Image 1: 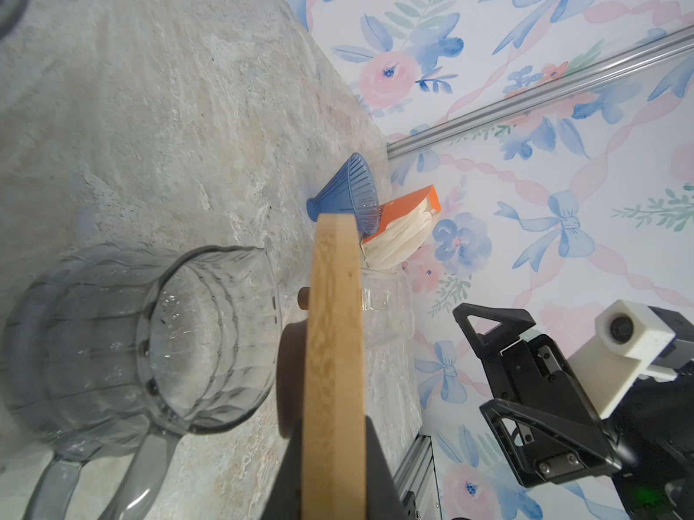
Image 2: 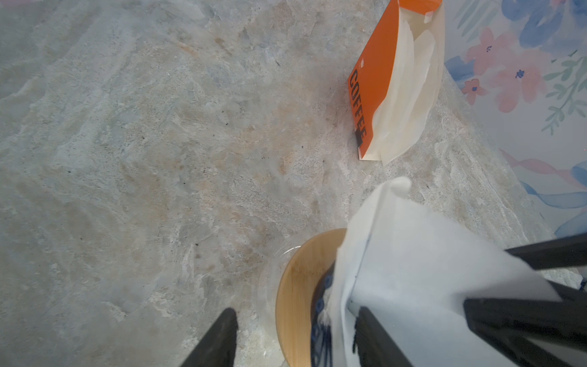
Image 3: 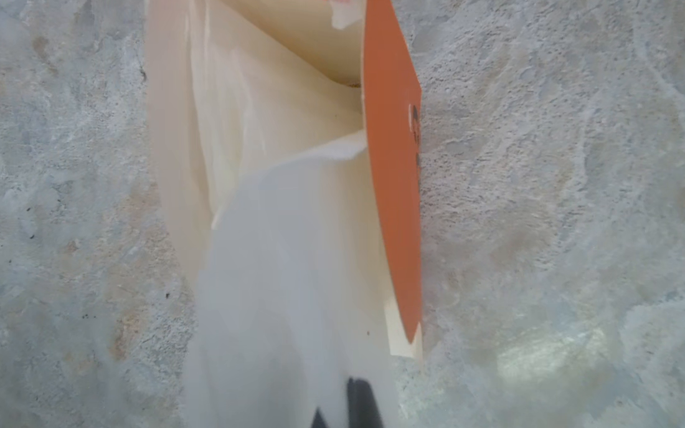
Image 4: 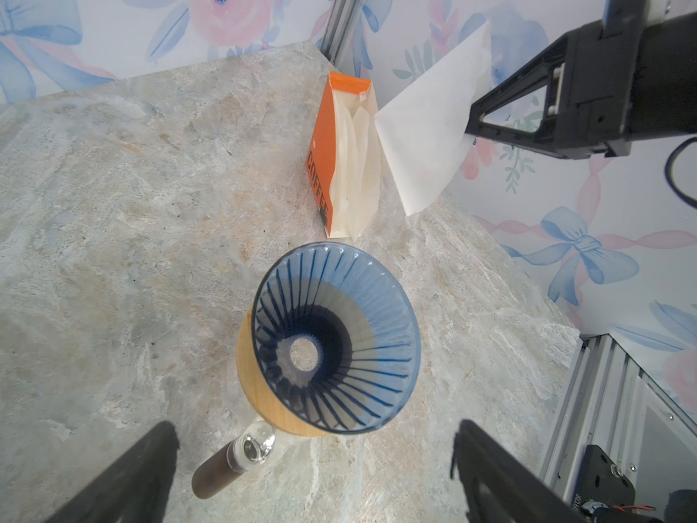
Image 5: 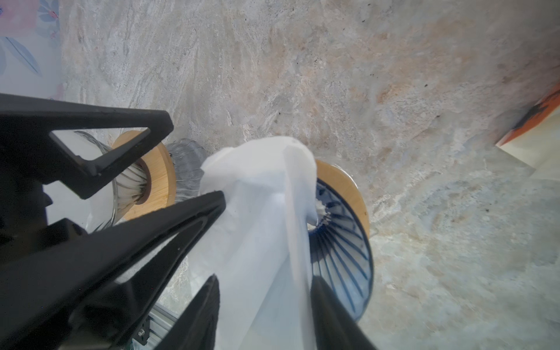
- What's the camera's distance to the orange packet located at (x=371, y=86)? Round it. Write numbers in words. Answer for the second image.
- Twenty-eight centimetres.
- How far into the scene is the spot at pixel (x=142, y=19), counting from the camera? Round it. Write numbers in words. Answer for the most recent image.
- Thirty-seven centimetres.
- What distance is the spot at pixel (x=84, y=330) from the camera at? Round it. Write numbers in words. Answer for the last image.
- Eight centimetres.
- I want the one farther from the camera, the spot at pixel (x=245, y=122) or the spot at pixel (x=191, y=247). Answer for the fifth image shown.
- The spot at pixel (x=245, y=122).
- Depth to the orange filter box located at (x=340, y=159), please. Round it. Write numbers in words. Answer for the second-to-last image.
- Thirty-four centimetres.
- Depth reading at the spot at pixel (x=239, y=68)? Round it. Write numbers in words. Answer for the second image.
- Thirty-one centimetres.
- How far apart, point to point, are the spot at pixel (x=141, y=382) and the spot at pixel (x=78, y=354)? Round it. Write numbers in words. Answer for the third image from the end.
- Four centimetres.
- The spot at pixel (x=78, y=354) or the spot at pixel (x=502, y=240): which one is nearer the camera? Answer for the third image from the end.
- The spot at pixel (x=502, y=240).
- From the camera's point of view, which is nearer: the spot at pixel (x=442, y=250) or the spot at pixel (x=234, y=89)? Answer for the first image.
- The spot at pixel (x=234, y=89).
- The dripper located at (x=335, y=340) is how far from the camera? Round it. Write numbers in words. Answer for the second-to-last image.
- Twenty-one centimetres.
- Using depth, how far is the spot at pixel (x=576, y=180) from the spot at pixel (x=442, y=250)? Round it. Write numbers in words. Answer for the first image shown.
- Thirty-one centimetres.
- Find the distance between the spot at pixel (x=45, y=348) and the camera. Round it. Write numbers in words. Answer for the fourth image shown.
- Twenty-two centimetres.
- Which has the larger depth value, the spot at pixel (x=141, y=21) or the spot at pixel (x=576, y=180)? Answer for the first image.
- The spot at pixel (x=576, y=180).
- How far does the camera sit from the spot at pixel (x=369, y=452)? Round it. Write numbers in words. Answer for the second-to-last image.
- Thirty centimetres.
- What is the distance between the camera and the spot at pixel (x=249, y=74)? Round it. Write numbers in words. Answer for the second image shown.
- Thirty-one centimetres.
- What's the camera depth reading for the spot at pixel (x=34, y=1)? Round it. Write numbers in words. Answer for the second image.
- Twenty-six centimetres.
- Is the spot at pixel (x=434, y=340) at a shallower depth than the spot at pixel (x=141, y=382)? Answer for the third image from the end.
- Yes.
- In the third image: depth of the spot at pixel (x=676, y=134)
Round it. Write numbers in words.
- Eighteen centimetres.
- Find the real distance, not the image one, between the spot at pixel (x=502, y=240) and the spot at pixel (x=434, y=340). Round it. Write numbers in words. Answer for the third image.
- Six centimetres.
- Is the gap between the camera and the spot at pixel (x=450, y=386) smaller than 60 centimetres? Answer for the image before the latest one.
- Yes.
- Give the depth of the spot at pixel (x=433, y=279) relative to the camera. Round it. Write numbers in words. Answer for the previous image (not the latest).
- Forty-five centimetres.
